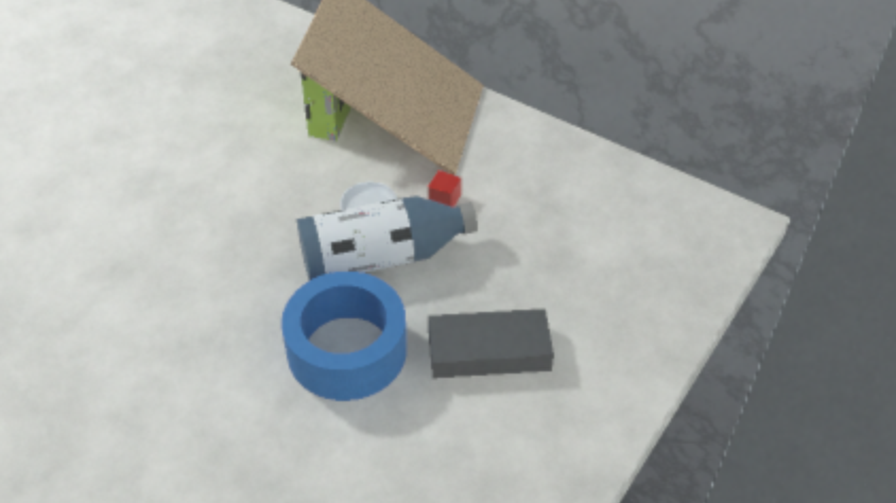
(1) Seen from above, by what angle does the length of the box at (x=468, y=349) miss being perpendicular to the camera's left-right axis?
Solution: Approx. 85°
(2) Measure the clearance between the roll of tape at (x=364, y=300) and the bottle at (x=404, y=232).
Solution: Approx. 1.6 cm
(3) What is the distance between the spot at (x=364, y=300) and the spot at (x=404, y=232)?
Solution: Approx. 7.6 cm
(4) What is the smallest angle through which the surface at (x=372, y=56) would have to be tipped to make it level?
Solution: Approx. 35°
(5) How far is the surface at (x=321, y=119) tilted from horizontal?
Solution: Approx. 90°
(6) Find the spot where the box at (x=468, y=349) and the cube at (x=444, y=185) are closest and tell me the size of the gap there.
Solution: Approx. 15.1 cm
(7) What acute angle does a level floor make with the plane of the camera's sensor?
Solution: Approx. 41°
